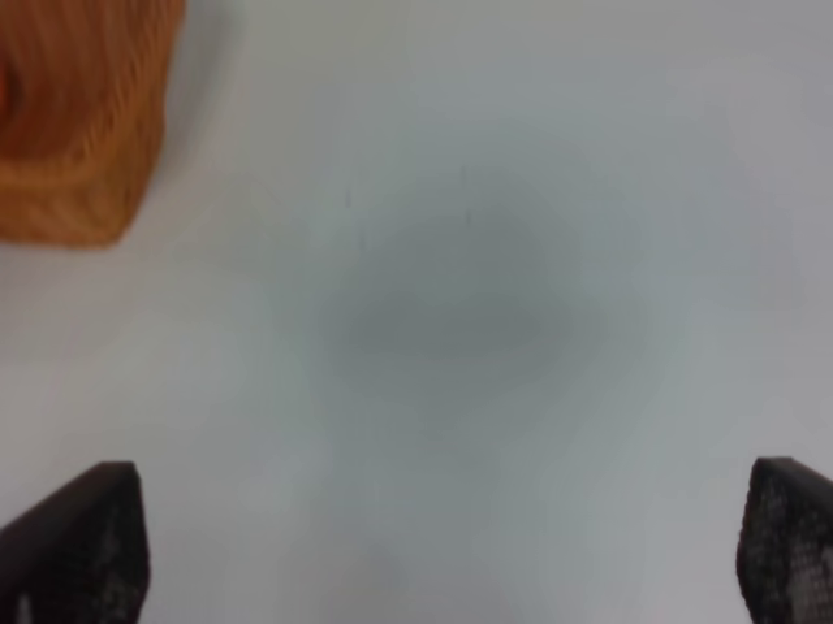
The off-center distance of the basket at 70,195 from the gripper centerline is 188 mm left.
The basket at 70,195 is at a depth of 426 mm.
